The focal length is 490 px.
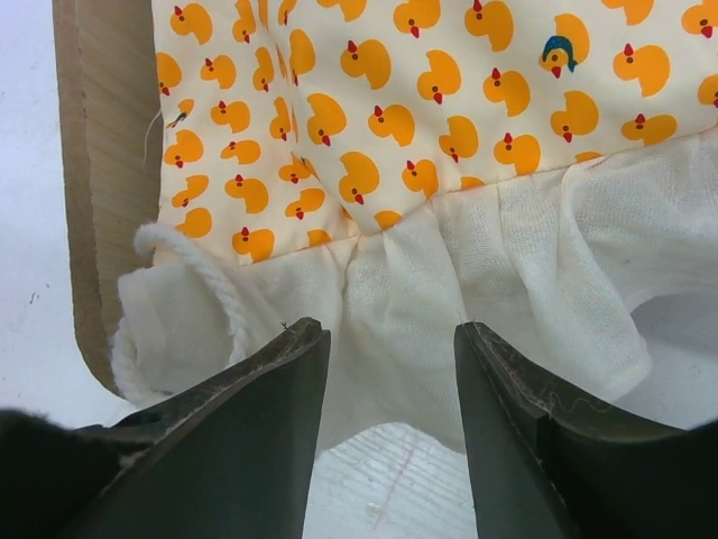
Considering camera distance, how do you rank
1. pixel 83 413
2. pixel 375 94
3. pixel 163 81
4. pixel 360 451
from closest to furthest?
pixel 375 94 → pixel 163 81 → pixel 360 451 → pixel 83 413

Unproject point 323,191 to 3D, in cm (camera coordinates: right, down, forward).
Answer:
(-1.3, -2.9, 18.1)

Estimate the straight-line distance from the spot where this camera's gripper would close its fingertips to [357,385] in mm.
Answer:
44

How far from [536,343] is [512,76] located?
8.7 centimetres

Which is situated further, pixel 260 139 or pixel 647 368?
pixel 260 139

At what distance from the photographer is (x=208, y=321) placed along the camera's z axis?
0.150 metres

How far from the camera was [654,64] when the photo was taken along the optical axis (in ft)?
0.440

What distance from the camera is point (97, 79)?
213 mm

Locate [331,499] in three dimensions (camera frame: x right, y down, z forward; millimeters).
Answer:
(-16, 136, 291)

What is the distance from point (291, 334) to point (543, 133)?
0.346ft

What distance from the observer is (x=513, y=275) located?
155mm

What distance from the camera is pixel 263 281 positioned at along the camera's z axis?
170 mm

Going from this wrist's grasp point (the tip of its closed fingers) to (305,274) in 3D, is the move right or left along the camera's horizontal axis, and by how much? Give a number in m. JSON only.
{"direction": "left", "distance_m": 0.028}

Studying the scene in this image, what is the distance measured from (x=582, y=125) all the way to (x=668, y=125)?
2.5cm

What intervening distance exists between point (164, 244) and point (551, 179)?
0.422 feet

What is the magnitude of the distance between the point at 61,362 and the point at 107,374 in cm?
23.5

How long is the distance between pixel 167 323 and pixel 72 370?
27.8cm

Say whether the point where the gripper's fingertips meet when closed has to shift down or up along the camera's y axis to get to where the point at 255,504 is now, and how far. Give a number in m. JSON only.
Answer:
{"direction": "down", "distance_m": 0.021}

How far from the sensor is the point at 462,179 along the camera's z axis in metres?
0.169

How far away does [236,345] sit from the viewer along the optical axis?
145 mm

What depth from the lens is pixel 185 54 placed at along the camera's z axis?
209mm

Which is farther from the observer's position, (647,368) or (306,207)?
(306,207)

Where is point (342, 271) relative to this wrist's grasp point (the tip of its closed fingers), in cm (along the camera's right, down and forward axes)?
(-1.5, -1.7, 2.6)

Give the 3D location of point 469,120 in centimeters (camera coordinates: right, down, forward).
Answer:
(3.7, -5.0, 16.0)

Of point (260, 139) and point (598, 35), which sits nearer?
point (598, 35)

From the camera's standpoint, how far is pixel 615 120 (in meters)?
0.143

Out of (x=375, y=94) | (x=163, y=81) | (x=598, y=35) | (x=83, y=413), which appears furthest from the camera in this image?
(x=83, y=413)
